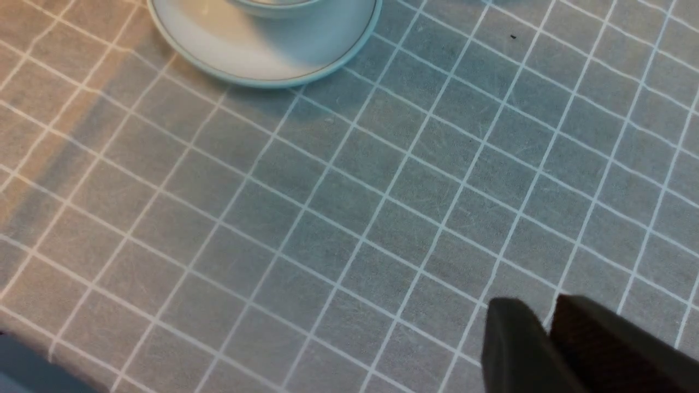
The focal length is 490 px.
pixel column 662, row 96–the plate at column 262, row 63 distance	0.335 m
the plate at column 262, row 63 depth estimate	0.378 m
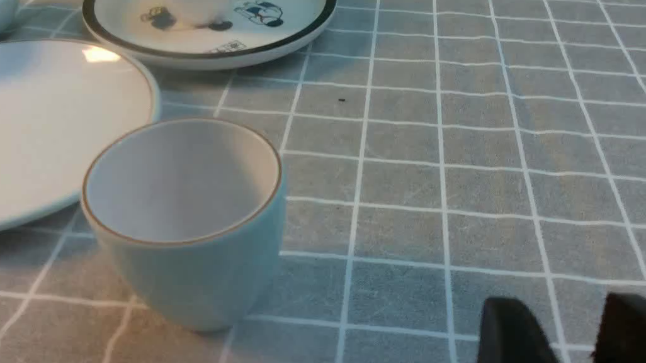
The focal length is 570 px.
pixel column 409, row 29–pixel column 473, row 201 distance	0.191 m
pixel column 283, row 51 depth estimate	0.404 m
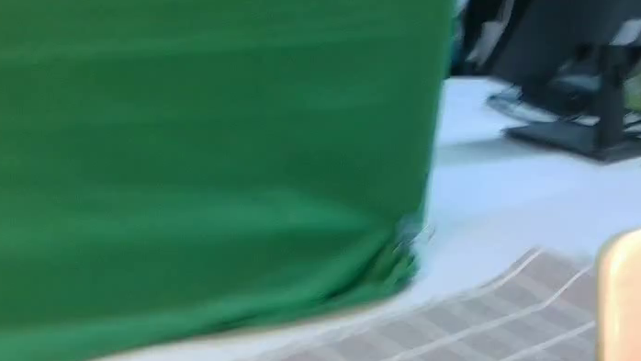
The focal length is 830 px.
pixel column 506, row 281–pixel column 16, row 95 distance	0.441 m
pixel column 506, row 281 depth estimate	0.695 m
